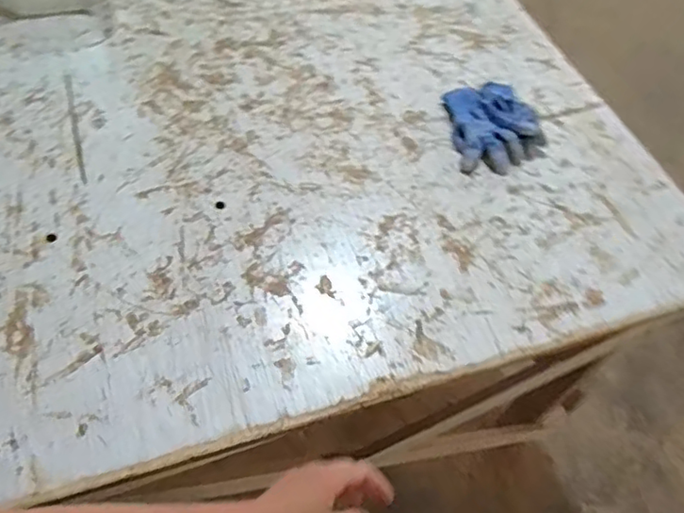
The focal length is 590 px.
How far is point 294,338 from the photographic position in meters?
0.727

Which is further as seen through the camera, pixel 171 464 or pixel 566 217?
pixel 566 217

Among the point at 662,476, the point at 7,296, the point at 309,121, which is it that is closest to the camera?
the point at 7,296

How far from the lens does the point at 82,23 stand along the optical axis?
3.756 ft

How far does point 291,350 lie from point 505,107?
0.537 m

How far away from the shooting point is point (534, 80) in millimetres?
1066

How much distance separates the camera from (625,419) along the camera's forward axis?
154.8 centimetres

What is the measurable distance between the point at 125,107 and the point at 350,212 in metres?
0.429

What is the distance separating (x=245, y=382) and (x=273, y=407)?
45 millimetres

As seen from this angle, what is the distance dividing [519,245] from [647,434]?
991mm

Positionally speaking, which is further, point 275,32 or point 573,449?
point 573,449

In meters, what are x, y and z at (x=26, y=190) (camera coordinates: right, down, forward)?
(-0.456, -0.096, 0.858)

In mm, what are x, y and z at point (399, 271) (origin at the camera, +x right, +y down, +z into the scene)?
(77, 20, 799)

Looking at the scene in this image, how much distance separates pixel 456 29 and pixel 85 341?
0.886 m

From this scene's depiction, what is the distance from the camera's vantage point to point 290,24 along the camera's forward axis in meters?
1.146

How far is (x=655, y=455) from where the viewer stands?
1.504 metres

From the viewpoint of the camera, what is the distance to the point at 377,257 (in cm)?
81.0

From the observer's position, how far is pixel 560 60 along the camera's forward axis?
3.683ft

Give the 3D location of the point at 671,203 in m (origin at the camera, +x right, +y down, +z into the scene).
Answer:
(0.508, -0.082, 0.914)

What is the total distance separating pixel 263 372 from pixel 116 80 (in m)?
0.611

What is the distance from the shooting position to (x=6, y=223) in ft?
2.665

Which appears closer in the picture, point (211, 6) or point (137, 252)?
point (137, 252)

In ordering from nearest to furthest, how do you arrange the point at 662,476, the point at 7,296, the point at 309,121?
the point at 7,296
the point at 309,121
the point at 662,476
